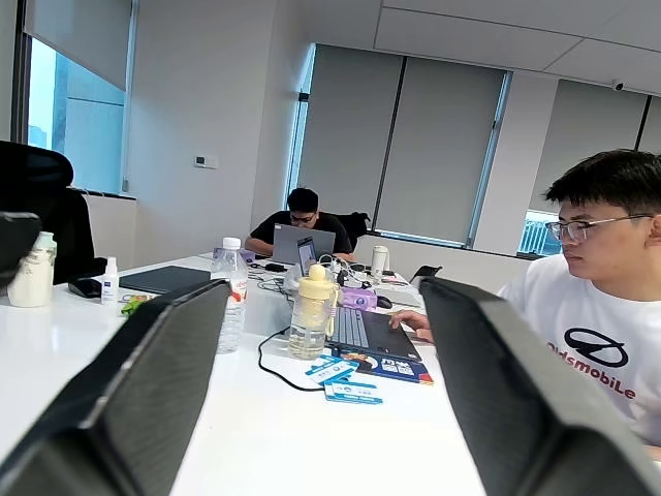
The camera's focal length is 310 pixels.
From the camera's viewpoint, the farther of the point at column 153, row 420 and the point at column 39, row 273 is the point at column 39, row 273.
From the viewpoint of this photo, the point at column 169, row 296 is 3.1 inches away.
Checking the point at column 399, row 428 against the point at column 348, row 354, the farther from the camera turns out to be the point at column 348, row 354.
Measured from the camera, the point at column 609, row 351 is 25.0 inches away.
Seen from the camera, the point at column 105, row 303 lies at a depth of 30.2 inches.
